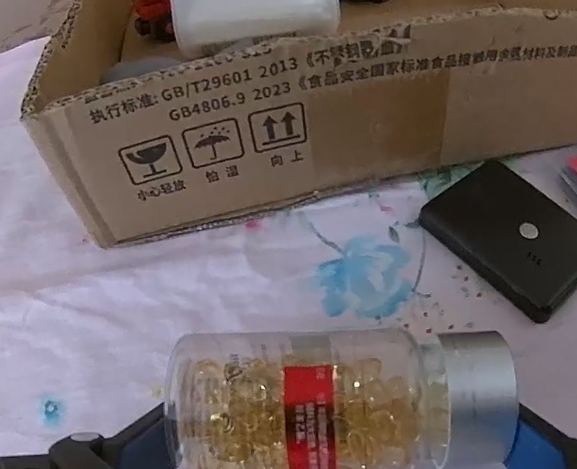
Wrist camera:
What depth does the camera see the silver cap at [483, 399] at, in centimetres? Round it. Roughly 11cm.
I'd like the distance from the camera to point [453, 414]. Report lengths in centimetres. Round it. Point [453, 414] sits about 11cm away.
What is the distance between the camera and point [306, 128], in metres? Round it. I'd estimate 0.19m.
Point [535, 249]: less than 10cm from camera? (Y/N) N
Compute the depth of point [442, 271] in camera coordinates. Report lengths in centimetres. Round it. Maybe 19cm.
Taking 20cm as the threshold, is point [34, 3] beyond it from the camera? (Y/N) Y
